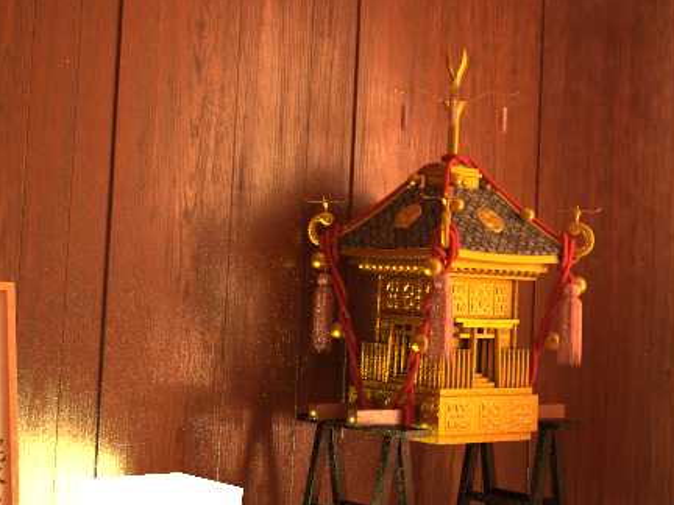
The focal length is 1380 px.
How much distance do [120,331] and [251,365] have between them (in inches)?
17.4

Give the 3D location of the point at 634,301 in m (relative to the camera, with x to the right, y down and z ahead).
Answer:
(1.07, 0.18, 4.95)

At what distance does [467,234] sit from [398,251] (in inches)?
7.7

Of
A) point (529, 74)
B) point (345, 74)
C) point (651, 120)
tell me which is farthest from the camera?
point (651, 120)

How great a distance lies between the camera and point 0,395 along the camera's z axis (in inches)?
130

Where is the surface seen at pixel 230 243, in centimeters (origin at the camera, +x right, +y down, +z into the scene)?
(-30, -2, 386)

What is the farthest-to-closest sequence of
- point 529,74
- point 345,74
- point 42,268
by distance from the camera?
point 529,74 → point 345,74 → point 42,268

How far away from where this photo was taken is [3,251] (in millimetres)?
3436

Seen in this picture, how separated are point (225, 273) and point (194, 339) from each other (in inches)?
8.0

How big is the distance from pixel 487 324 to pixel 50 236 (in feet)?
3.96

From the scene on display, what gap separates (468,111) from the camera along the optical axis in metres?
4.43

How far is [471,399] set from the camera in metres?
3.75

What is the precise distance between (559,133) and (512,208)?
845 millimetres

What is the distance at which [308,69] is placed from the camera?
4022mm

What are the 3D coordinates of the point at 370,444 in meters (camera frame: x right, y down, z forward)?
(0.10, 0.58, 4.17)

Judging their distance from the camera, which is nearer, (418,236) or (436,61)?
(418,236)

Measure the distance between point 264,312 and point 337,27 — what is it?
882mm

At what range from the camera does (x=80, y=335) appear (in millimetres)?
3570

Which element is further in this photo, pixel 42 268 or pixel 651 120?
pixel 651 120

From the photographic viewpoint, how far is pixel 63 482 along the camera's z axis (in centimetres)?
355

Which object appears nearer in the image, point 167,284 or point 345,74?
point 167,284

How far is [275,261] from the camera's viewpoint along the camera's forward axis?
3.95 meters

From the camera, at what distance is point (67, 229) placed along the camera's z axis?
3.54 meters
